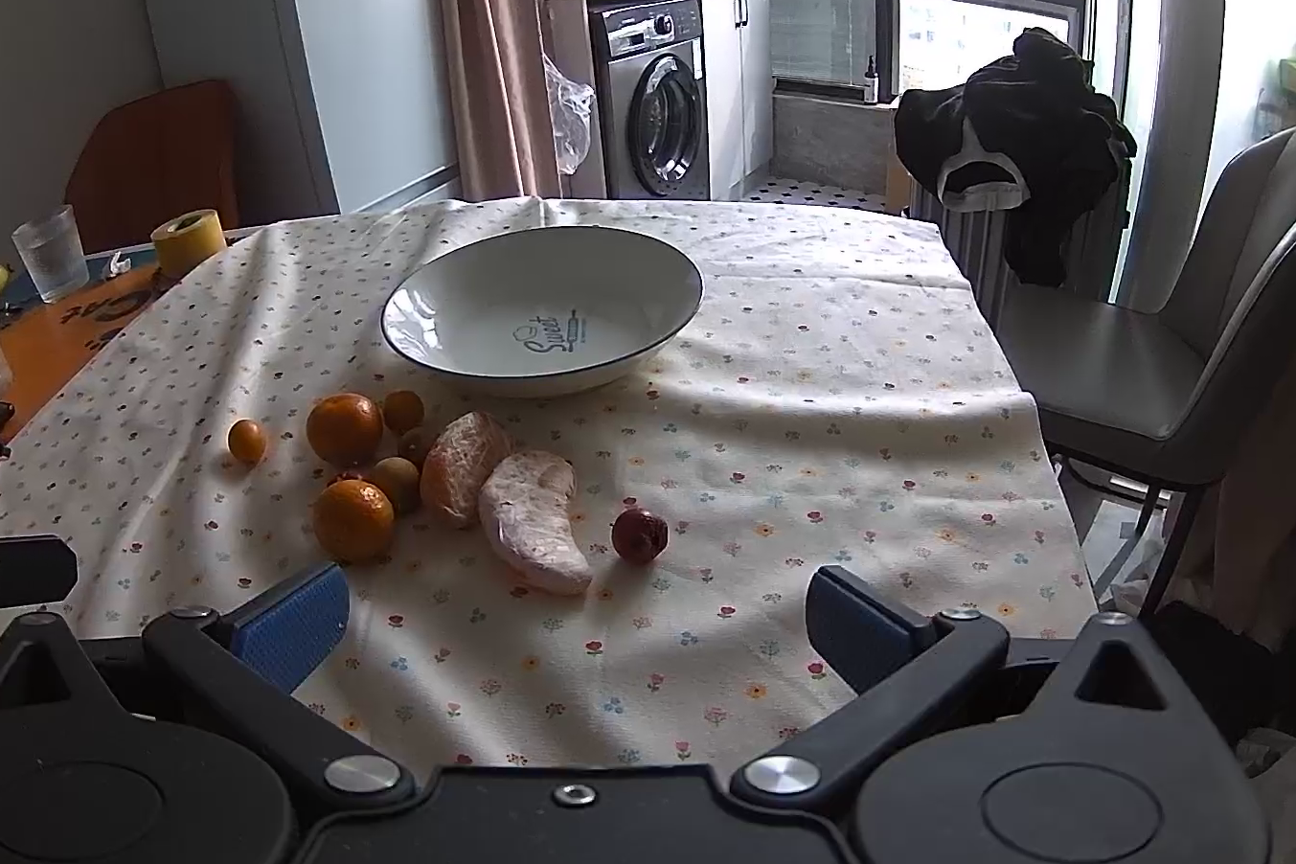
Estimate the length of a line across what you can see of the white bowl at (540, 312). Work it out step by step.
Physical size ≈ 20.1 cm
Opposite edges: (384, 335), (702, 290)
Size in the image = √((702 − 384)² + (335 − 290)²) = 321 px
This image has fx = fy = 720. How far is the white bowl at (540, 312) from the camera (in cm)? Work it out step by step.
Distance = focal length × physical size / size in the image = 720 × 20.1 / 321 = 45.1 cm
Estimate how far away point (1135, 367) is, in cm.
86.4
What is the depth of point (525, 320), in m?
0.493
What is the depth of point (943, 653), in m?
0.075
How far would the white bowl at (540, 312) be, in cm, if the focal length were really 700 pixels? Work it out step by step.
Distance = focal length × physical size / size in the image = 700 × 20.1 / 321 = 43.8 cm
